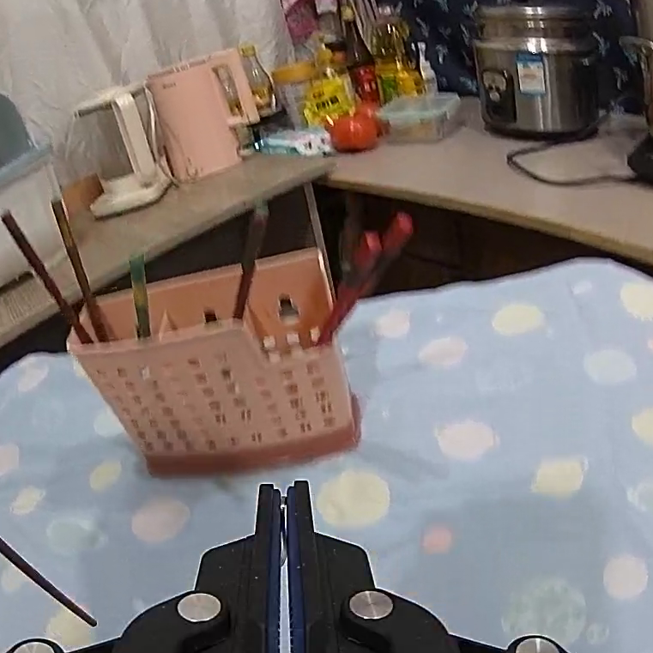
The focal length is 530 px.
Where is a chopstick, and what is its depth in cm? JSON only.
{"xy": [78, 330], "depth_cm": 37.6}
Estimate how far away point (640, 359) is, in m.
0.378
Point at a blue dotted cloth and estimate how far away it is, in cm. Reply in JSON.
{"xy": [555, 466], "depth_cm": 33.7}
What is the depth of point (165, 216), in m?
0.839
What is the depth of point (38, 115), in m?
0.882
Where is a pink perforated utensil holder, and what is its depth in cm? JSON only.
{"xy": [217, 392], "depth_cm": 37.6}
